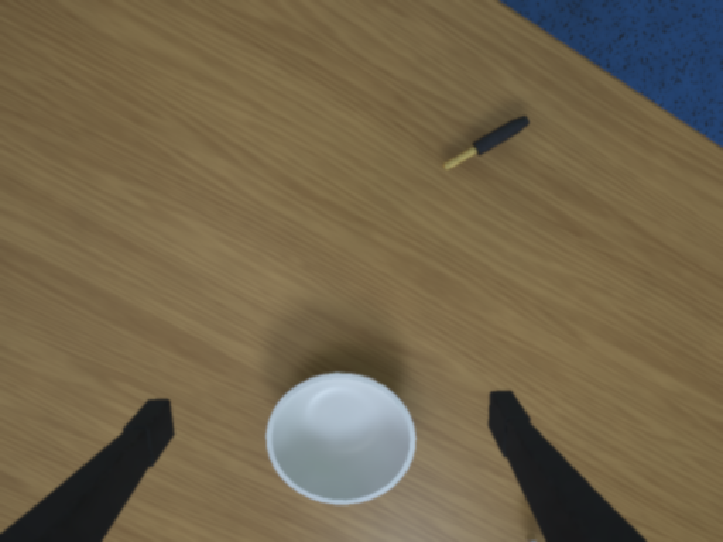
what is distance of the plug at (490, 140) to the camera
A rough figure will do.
Approx. 22 cm
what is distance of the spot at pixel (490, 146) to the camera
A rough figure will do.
Approx. 22 cm
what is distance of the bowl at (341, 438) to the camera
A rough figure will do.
Approx. 27 cm
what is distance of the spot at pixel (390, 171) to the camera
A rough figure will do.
Approx. 23 cm
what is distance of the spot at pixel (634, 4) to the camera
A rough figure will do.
Approx. 85 cm
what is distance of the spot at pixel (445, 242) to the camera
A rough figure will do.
Approx. 24 cm
